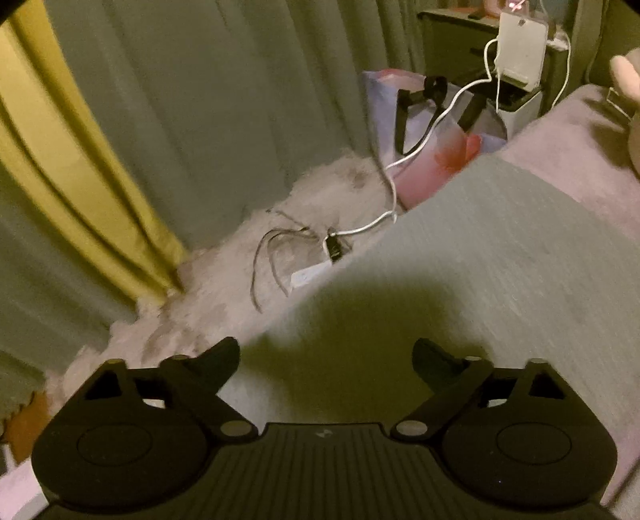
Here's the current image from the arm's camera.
Operator: Tell me the distance between the camera and the bag at [424, 132]. Give it in mm. Roughly is fine.
Robot: 603
Operator: Looking at this photo, what's the depth of the pants at [500, 248], in mm? Roughly is fine.
Robot: 185
Operator: What's the depth to the fluffy white rug at [248, 256], in mm? Roughly is fine.
Robot: 887
Operator: I'd like to know the distance between the pants at [500, 248] and the charger at [520, 52]. Give it in mm. Roughly is fine.
Robot: 763
Operator: Say how much deeper the charger at [520, 52] sits than pixel [495, 345]. Give it in mm. Roughly is fine.
Robot: 356
Operator: Does pixel [551, 277] sit beyond the 70 mm mark from the camera?
Robot: yes
Operator: Where along the depth axis is pixel [432, 409], counting from the camera, in mm? Roughly is fine.
Robot: 62
